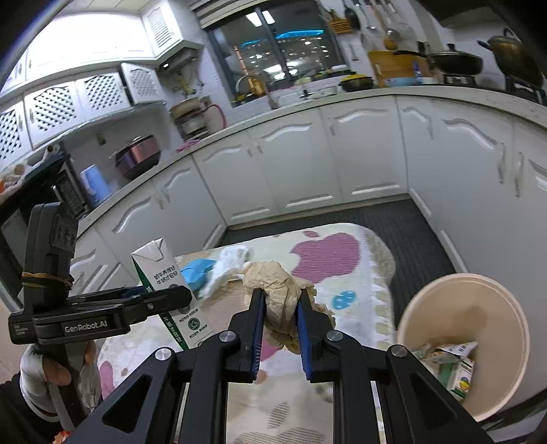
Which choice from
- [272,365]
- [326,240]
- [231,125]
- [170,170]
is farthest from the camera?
[231,125]

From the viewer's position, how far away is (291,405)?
177 millimetres

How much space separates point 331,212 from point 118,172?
5.040ft

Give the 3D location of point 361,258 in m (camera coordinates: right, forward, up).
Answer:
(0.136, 0.315, -0.025)

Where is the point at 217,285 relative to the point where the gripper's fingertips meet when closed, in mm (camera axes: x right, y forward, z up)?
(-101, 220, -36)

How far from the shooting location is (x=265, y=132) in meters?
1.145

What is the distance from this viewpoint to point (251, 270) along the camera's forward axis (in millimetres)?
126

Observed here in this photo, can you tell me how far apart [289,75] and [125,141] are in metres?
1.429

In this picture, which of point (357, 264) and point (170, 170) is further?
point (170, 170)

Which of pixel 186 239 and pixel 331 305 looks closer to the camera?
pixel 331 305

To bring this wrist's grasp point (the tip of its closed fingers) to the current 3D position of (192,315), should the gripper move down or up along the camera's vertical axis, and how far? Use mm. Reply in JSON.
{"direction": "down", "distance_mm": 26}

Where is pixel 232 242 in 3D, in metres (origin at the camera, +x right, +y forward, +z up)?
(-0.314, 1.524, 0.003)

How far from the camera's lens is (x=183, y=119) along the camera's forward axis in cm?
148.9

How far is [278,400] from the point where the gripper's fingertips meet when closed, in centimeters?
14.9

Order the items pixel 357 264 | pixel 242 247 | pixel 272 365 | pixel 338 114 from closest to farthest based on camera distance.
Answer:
pixel 272 365 < pixel 357 264 < pixel 242 247 < pixel 338 114

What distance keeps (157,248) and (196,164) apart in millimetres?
1404

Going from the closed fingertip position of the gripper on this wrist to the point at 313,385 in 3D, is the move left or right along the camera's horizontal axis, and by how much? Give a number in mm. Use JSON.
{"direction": "right", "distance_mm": 40}

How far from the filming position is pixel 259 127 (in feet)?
3.714

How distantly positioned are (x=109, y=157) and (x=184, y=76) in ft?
3.354

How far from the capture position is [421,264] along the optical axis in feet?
2.626

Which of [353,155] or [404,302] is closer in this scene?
[404,302]

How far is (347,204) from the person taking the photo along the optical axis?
1.351 m

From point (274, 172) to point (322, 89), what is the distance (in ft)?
2.424

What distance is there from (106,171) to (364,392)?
1621 millimetres

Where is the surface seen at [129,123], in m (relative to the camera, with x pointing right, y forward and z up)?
(-1.150, 1.163, 0.942)

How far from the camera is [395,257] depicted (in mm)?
907

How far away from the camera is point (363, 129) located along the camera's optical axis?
1.012m
